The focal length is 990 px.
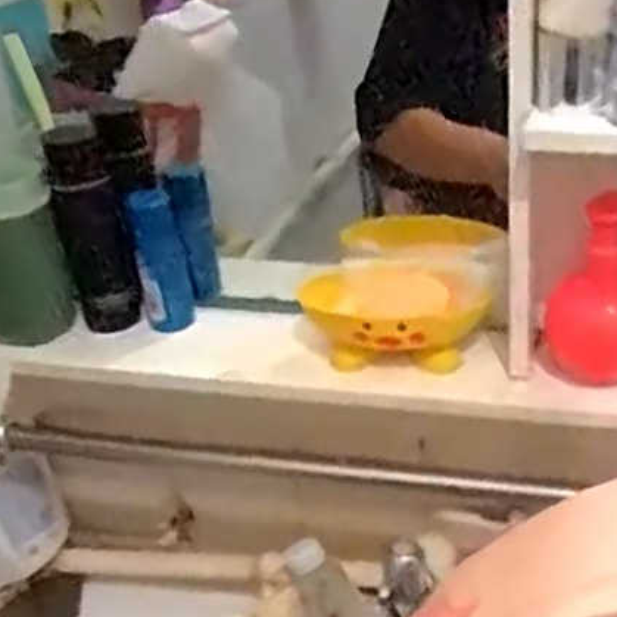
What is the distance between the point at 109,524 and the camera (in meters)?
0.922

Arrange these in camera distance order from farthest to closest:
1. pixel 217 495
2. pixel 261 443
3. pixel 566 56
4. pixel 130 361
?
pixel 217 495, pixel 261 443, pixel 130 361, pixel 566 56

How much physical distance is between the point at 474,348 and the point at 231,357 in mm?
174

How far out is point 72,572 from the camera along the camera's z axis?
2.906 feet

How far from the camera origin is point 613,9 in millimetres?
496

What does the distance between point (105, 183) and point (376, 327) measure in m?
0.222

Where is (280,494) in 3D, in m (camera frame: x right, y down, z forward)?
(-0.023, 0.160, 0.857)

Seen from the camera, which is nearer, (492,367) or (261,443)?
(492,367)

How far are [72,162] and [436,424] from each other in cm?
32.4

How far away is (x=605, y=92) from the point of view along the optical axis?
0.524 metres

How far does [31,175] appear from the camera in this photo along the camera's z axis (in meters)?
0.689

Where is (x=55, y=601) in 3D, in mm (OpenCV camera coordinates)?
(-217, 255, 883)

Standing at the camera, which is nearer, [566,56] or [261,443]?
[566,56]

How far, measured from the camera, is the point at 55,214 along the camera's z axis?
2.343 ft

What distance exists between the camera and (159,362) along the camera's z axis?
70.6 cm

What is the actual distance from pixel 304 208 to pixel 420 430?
36.94 inches

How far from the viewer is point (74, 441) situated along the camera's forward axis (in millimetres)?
760

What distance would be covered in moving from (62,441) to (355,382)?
247mm

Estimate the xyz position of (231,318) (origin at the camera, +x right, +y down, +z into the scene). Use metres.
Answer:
(-0.054, 0.008, 0.733)

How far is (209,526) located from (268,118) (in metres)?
0.383

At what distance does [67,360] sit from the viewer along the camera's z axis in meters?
0.695

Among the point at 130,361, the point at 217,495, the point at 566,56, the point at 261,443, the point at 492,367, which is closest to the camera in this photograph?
the point at 566,56

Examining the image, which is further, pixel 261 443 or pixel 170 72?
pixel 170 72
